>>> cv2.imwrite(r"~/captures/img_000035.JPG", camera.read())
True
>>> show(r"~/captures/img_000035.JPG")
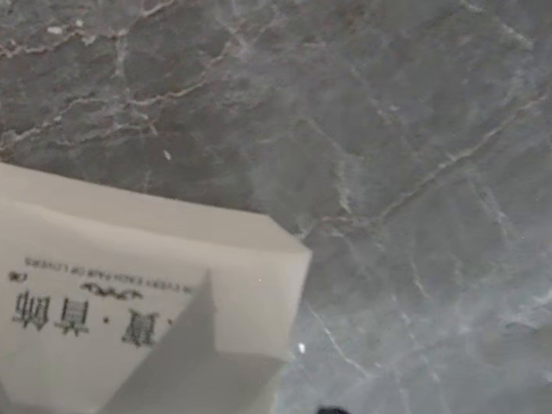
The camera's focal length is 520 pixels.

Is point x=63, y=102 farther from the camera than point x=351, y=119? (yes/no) no
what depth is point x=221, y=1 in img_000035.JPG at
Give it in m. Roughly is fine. 0.11 m
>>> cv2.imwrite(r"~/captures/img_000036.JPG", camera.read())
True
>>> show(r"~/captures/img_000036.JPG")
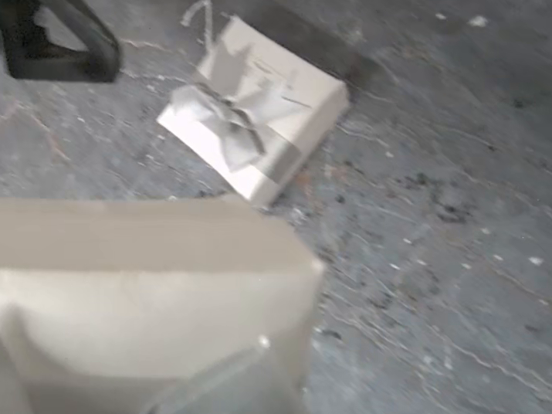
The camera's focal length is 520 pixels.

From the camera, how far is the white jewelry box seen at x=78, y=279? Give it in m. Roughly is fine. 0.07 m
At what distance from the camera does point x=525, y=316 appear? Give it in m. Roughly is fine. 0.28 m
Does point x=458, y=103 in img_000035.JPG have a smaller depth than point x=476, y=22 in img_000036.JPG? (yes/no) yes
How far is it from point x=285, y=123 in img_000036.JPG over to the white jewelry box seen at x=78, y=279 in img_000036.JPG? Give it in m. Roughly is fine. 0.22 m
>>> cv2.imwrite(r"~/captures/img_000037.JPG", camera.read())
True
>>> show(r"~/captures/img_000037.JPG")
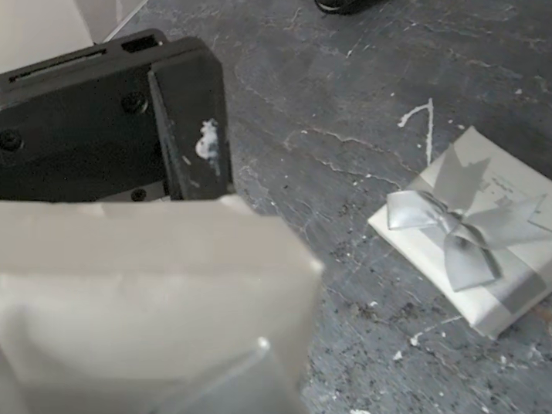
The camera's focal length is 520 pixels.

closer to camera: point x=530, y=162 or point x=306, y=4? point x=530, y=162
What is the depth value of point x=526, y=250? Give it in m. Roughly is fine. 0.31 m
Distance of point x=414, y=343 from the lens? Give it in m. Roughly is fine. 0.35 m
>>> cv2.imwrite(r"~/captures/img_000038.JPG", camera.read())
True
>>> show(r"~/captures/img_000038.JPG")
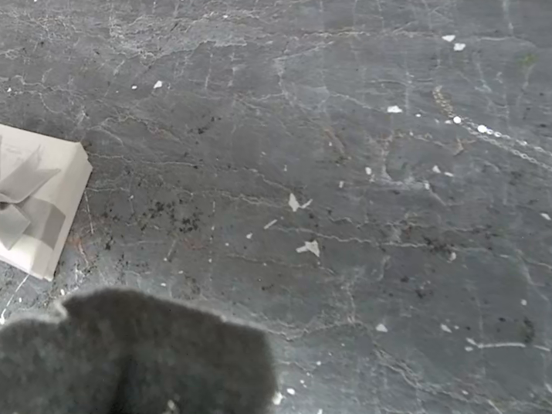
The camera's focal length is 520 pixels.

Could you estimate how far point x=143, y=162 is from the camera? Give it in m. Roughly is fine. 0.32 m
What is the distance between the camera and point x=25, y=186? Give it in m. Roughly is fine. 0.27 m
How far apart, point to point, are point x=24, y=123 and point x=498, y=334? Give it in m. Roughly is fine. 0.28 m
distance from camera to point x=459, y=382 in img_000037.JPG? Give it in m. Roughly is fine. 0.34 m
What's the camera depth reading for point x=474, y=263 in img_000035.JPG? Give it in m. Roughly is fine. 0.16 m
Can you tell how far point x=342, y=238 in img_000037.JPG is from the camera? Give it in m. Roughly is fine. 0.39 m
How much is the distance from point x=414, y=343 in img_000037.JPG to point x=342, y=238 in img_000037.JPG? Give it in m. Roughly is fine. 0.07 m
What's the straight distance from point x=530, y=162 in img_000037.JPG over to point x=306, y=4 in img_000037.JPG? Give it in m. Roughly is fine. 0.22 m
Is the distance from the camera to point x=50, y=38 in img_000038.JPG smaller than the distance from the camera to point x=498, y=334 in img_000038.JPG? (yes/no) no
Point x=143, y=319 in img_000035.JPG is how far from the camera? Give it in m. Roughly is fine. 0.10 m
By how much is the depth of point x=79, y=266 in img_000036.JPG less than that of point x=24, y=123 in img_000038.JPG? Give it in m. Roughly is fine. 0.25 m
